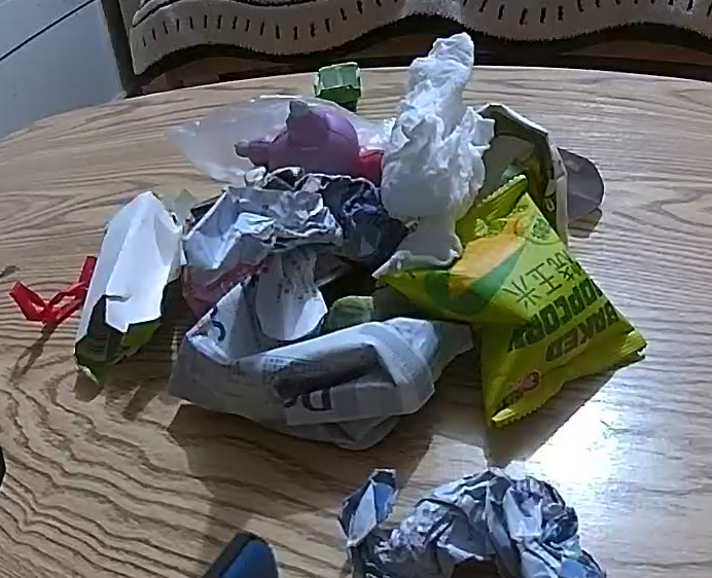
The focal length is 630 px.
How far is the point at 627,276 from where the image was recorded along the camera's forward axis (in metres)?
0.279

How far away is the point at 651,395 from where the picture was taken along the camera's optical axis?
0.733ft

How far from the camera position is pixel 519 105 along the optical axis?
43.7 cm

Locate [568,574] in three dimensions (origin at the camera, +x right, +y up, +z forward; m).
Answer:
(0.054, -0.076, 0.148)

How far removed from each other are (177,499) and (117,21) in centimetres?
183.0

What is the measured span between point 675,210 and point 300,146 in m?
0.202

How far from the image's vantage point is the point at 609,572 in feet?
0.572

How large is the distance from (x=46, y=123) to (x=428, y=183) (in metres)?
0.590

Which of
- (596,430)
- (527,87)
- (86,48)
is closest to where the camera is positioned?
(596,430)

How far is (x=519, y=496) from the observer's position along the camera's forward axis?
6.58 inches

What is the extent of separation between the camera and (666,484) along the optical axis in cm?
19.3

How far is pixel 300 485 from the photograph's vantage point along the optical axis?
0.227 m

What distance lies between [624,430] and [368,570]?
0.109m

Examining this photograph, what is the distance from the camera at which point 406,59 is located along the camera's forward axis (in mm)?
1053

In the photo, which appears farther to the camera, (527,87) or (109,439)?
(527,87)

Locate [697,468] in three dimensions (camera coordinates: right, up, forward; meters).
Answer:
(0.120, -0.064, 0.194)

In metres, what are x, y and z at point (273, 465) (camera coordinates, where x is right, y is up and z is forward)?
(-0.034, -0.066, 0.236)

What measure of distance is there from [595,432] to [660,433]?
0.99 inches

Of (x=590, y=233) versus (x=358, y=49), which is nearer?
(x=590, y=233)

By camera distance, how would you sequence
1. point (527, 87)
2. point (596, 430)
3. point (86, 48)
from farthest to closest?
1. point (86, 48)
2. point (527, 87)
3. point (596, 430)

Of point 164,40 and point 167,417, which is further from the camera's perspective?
point 164,40

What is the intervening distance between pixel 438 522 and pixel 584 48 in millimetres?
969

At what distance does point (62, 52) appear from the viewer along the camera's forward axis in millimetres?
1504
